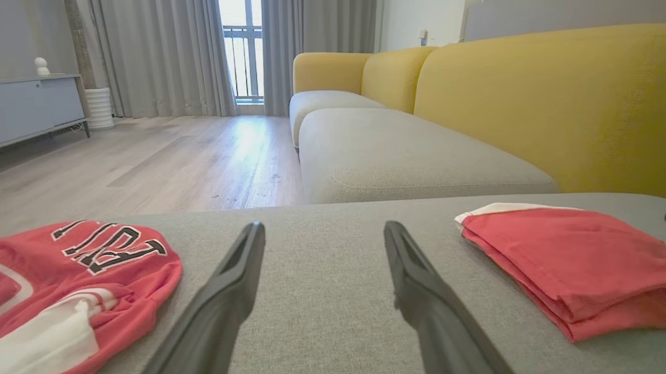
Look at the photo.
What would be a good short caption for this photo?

Gripper over a sofa with red clothes

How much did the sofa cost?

The photo can't show what the sofa cost.

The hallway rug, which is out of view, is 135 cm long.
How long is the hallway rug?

135 cm

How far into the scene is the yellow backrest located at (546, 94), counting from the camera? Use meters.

0.82 meters

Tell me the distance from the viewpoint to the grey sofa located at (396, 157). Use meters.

0.74 meters

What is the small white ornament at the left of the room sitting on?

The low grey cabinet.

